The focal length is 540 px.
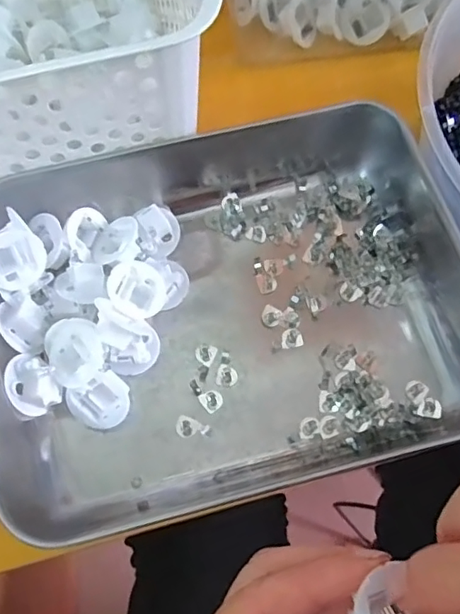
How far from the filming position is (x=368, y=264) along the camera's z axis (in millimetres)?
328

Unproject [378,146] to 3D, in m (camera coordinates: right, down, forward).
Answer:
(0.088, -0.095, 0.332)

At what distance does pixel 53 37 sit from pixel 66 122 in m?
0.136

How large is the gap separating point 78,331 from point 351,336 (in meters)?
0.152

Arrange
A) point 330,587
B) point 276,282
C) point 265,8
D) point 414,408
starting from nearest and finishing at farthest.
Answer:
point 330,587 → point 414,408 → point 276,282 → point 265,8

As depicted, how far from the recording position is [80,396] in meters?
0.282

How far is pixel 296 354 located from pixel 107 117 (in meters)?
0.161

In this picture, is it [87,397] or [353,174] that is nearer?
[87,397]

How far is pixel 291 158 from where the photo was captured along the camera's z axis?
0.358m

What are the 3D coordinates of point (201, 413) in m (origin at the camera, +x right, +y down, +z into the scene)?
(-0.016, 0.058, 0.293)

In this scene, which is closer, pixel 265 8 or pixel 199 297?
pixel 199 297

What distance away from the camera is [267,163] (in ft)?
1.185

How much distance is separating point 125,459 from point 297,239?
0.165m

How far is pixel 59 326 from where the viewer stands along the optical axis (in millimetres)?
286

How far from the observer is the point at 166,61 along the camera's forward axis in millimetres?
262

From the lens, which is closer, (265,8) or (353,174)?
(353,174)

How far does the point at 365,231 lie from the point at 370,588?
0.221 metres

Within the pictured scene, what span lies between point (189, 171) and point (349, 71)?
15.2 centimetres

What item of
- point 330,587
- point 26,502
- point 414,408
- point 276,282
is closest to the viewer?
point 330,587

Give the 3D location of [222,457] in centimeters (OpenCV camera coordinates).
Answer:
(-0.4, 8.0, 28.5)

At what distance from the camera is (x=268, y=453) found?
0.942 feet

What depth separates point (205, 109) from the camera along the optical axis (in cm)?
41.9

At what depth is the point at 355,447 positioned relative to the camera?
28.6 cm
